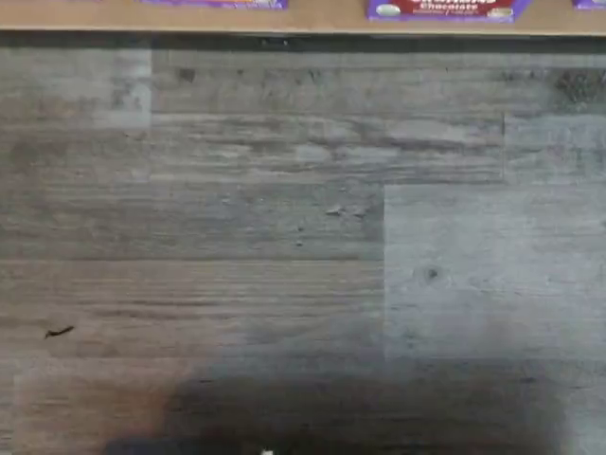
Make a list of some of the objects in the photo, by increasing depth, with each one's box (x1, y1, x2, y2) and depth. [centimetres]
1. small dark debris: [325, 205, 343, 216], 60.5 cm
2. small dark debris: [178, 68, 196, 83], 61.1 cm

